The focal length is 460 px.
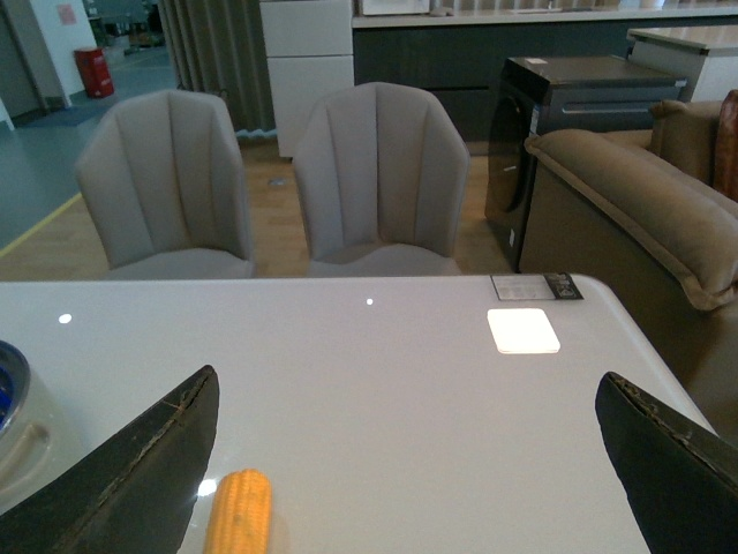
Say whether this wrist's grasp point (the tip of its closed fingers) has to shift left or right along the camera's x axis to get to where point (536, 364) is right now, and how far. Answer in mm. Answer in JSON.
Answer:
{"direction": "right", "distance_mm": 222}

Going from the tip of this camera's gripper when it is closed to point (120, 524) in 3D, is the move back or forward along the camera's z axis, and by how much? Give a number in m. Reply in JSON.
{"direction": "back", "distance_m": 0.033}

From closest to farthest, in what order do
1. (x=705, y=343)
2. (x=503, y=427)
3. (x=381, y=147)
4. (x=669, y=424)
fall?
(x=669, y=424) → (x=503, y=427) → (x=705, y=343) → (x=381, y=147)

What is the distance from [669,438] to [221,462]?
0.491m

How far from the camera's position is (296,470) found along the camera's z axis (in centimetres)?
48.4

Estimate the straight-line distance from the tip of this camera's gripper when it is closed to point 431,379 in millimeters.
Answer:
523

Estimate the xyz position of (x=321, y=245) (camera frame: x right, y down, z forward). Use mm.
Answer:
(-145, -112, 1384)

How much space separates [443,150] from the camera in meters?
1.207

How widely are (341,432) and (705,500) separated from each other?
48.8 centimetres

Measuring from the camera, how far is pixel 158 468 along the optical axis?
75mm

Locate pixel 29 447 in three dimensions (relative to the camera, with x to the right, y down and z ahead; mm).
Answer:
(-283, 137, 378)

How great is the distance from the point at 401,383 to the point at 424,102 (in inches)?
34.01

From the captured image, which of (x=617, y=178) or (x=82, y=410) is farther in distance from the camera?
(x=617, y=178)

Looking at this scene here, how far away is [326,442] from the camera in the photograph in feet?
1.701

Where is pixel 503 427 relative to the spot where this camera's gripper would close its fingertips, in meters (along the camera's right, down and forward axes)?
(0.150, 0.148, 0.438)

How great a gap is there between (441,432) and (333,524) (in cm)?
16.4

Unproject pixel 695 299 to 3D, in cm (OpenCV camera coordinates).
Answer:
(69.7, 3.6, 97.1)

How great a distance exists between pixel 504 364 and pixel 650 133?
5.028 ft

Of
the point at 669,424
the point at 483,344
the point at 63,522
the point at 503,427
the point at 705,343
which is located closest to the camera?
the point at 63,522

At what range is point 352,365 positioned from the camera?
0.631 metres

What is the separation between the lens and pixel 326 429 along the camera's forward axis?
1.756ft

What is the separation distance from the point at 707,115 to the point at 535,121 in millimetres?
590

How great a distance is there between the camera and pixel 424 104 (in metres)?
1.206

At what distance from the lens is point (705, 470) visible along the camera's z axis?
0.235 ft

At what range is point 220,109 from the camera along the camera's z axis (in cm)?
122.6

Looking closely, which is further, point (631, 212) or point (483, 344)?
point (631, 212)

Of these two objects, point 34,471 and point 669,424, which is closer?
point 669,424
